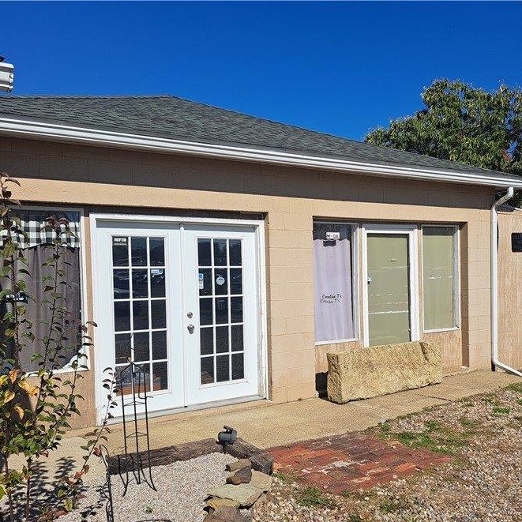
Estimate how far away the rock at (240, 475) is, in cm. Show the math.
Edge pixels: (226, 479), (252, 475)
Physical size ≈ 19.0 cm
Apparent size = √((252 − 226)² + (479 − 475)²) = 26 px
Focal length ≈ 560 px
Distance from the camera = focal length × physical size ÷ apparent size = 560 × 19.0 ÷ 26 = 409.2 cm
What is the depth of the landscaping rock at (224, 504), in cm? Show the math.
Edge pixels: (205, 503), (239, 505)
Physical size ≈ 22.7 cm
Apparent size = √((239 − 205)² + (505 − 503)²) = 34 px
Distance from the camera = focal length × physical size ÷ apparent size = 560 × 22.7 ÷ 34 = 373.9 cm
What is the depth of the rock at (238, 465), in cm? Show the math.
Edge pixels: (225, 468), (250, 461)
Physical size ≈ 19.5 cm
Apparent size = √((250 − 225)² + (468 − 461)²) = 26 px
Distance from the camera = focal length × physical size ÷ apparent size = 560 × 19.5 ÷ 26 = 420.0 cm
